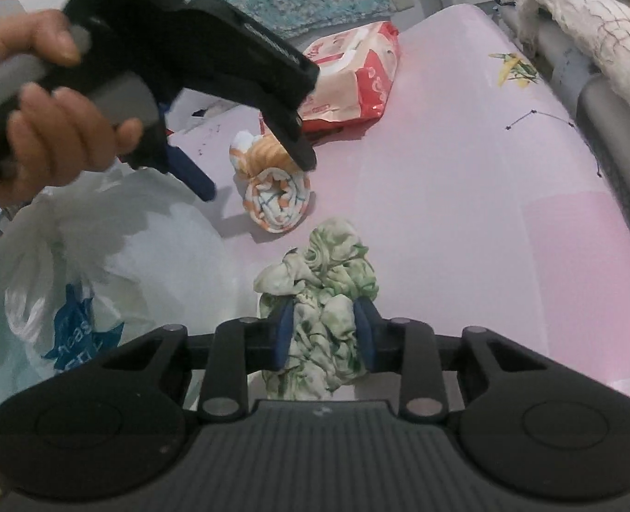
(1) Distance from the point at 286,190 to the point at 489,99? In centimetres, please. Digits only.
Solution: 16.8
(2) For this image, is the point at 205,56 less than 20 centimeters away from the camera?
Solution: yes
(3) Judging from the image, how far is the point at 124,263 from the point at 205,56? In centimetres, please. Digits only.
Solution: 11.0
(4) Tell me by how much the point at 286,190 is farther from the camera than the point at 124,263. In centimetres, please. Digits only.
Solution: 7.2
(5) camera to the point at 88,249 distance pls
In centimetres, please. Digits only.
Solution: 15.8
